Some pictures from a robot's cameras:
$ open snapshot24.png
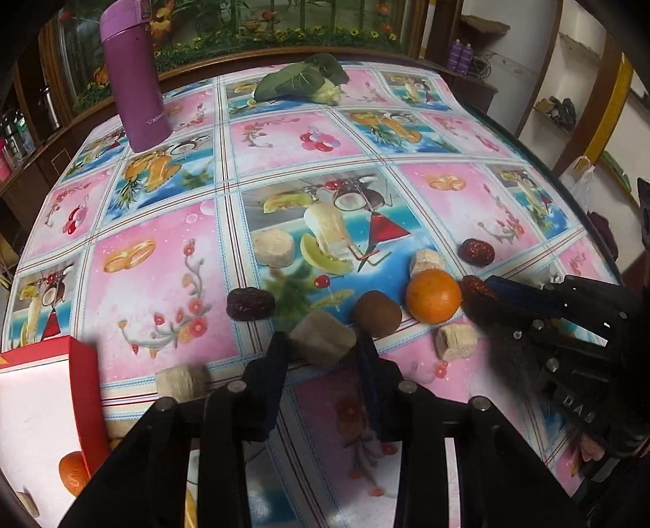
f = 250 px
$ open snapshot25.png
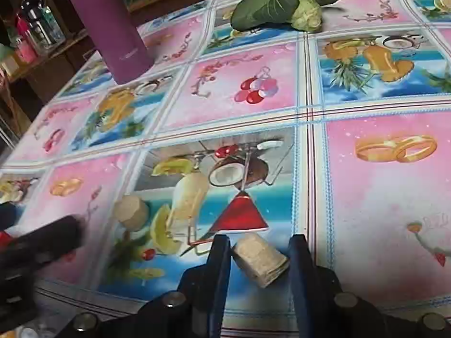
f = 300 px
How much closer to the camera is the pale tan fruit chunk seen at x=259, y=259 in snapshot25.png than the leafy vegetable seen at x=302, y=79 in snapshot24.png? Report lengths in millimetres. 147 mm
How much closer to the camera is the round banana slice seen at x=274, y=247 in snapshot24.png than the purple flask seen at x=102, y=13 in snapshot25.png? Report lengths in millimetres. 155 mm
